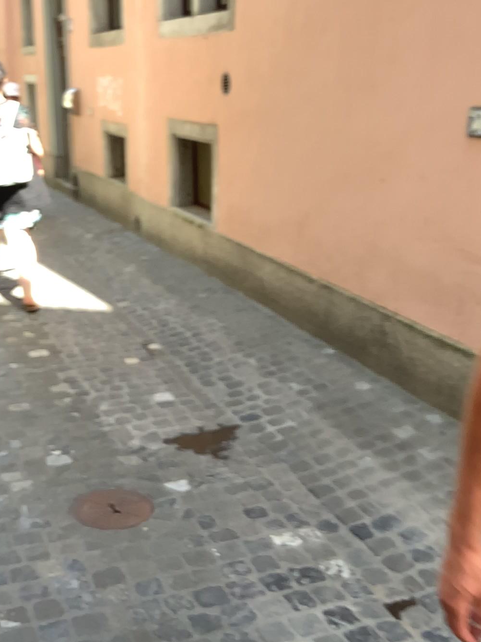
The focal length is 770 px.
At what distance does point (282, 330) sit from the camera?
187 inches

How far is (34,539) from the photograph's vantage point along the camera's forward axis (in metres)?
2.61

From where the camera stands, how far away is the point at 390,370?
3.94m

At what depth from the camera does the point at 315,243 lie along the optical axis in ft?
14.9

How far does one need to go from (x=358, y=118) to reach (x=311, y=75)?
0.57 m

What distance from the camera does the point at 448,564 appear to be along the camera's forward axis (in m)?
1.19

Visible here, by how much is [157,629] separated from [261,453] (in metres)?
1.23

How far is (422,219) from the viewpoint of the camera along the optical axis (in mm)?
3552

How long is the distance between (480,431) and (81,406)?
285cm

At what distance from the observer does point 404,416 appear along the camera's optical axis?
3572 mm

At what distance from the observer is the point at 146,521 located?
2.78 m

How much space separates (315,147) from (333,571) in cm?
260

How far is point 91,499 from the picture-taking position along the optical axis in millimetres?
2898

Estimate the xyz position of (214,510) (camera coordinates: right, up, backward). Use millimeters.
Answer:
(-95, -689, -2878)

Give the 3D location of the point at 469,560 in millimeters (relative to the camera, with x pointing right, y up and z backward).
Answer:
(346, -361, -1187)

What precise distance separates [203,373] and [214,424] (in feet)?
1.97

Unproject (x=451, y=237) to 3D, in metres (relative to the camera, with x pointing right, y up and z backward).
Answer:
(0.93, 0.37, -3.38)
